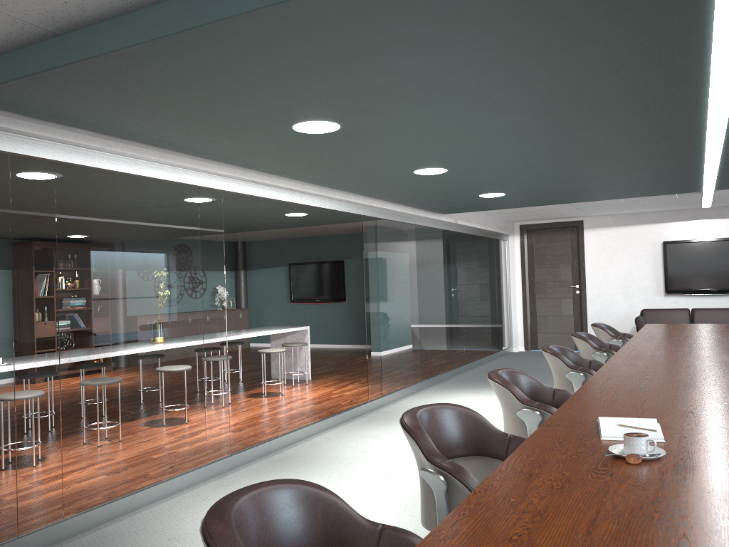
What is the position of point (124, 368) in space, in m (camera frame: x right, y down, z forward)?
(-1.33, 0.53, 3.49)

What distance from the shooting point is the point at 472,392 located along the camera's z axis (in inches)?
270

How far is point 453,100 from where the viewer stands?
289 cm

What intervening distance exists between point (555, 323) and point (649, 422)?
8785mm

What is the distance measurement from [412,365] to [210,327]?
3.30m

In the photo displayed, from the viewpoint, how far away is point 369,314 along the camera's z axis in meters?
6.12

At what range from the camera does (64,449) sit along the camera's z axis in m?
3.14

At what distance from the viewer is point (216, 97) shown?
273cm

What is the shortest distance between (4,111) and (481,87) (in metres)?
2.13

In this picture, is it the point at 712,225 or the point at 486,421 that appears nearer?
the point at 486,421

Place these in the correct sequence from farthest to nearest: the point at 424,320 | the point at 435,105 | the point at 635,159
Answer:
1. the point at 424,320
2. the point at 635,159
3. the point at 435,105

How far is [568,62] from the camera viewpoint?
7.97 ft

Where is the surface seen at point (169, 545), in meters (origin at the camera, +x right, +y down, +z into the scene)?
(-0.93, 1.29, 3.00)

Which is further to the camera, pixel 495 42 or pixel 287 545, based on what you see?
pixel 495 42

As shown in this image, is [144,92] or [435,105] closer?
[144,92]

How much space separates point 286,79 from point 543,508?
1860mm

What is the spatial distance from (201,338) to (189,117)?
61.7 inches

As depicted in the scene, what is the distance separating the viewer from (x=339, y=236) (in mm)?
12383

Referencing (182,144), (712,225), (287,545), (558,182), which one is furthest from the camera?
(712,225)

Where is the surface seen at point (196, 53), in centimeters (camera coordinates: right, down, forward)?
(-59, -77, 221)

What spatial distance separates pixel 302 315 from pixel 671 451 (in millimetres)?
11229

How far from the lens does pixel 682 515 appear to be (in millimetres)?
1297

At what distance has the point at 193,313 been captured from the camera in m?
3.99
